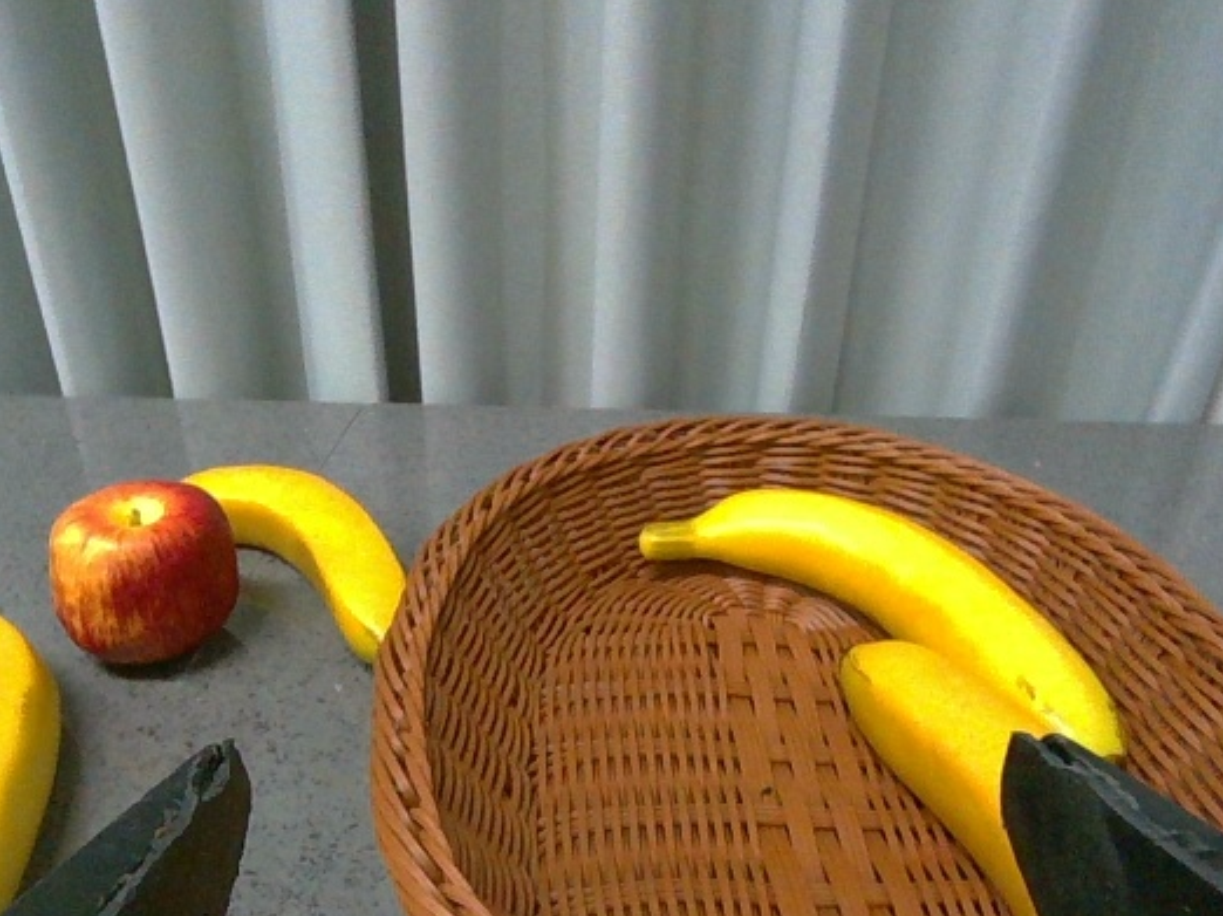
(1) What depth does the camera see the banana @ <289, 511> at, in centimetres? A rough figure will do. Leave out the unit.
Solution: 42
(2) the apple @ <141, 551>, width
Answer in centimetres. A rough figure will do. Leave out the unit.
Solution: 7
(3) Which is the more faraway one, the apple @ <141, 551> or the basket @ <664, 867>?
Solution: apple
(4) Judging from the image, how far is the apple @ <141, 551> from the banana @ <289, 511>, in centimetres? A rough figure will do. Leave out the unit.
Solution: 8
